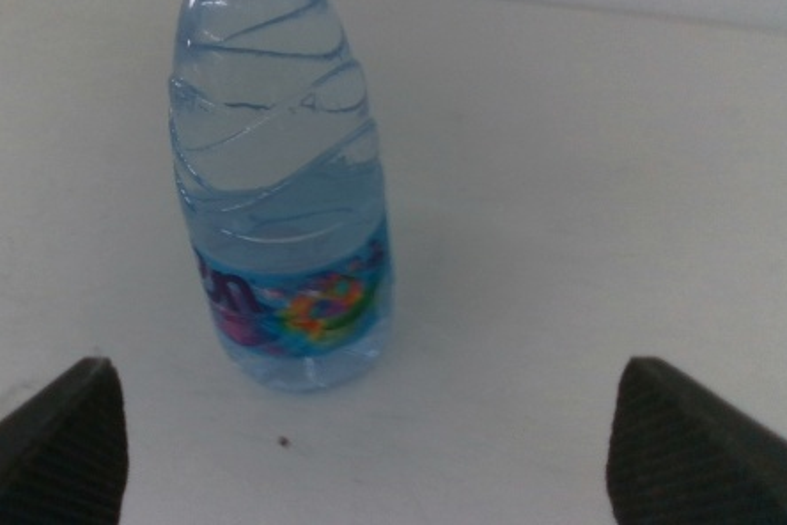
**Tell me which way, left or right, the TCP should go for the bottle @ (273, 128). Tell me briefly.**
Left!

**Looking down the gripper's axis, how far ahead of the tips is the bottle @ (273, 128)? Round it. Tell me briefly.**
Close to 4 in.

